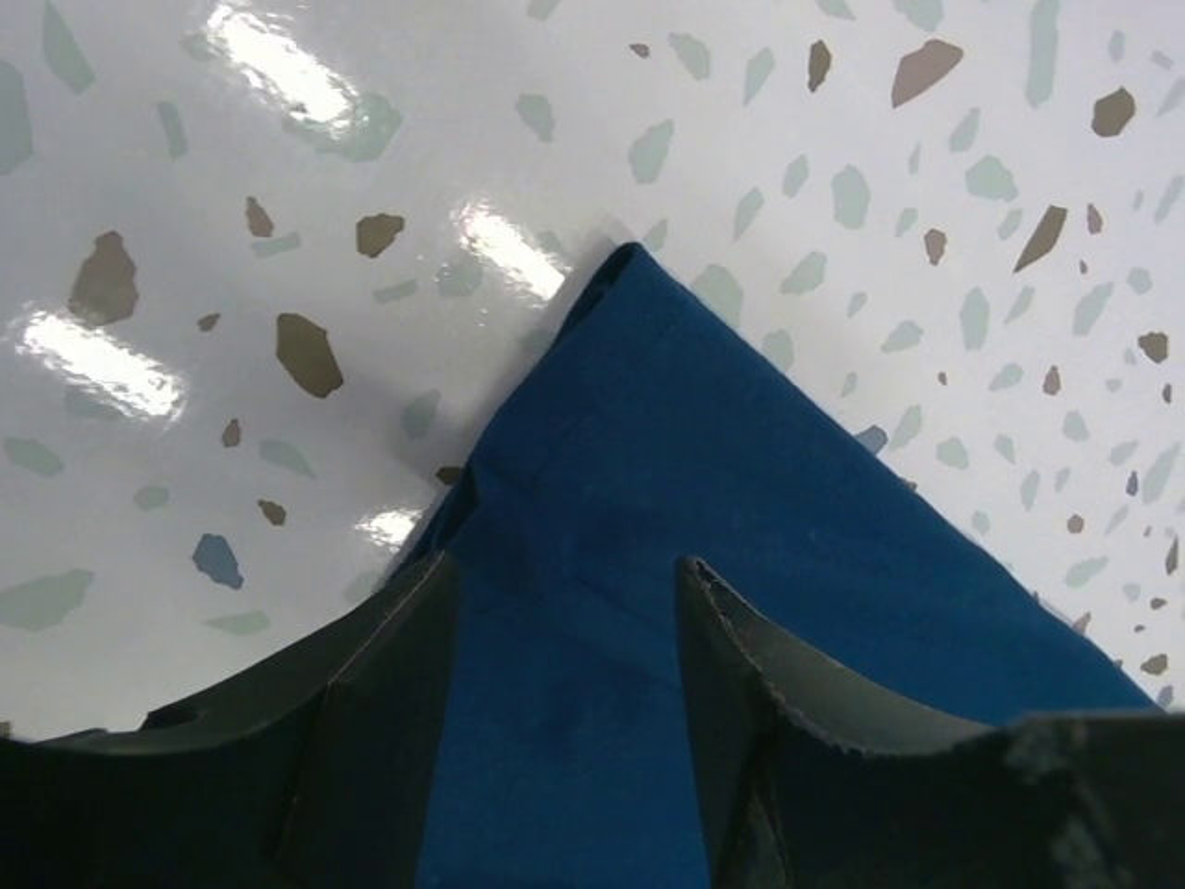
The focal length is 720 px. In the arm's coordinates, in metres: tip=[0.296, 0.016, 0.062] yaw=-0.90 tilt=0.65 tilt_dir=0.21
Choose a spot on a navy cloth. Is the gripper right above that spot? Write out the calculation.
Navy cloth: at (652, 445)
Going straight down, the gripper lands at: (512, 495)
Error right in the picture ≈ 0.040 m
Error up in the picture ≈ 0.010 m
Picture right, in the arm's axes = (cos(yaw), sin(yaw)) = (cos(-0.90), sin(-0.90)) = (0.622, -0.783)
Picture up, in the arm's axes = (-sin(yaw), cos(yaw)) = (0.783, 0.622)
Move = error right * picture right + error up * picture up = 0.040 * (0.622, -0.783) + 0.010 * (0.783, 0.622) = (0.033, -0.025) m
New position = tip + move = (0.296, 0.016) + (0.033, -0.025) = (0.329, -0.009) m
Distance to move = sqrt(0.033^2 + (-0.025)^2) = 0.041 m
Lined up (within 0.02 m)? 0.041 >= 0.02, so no
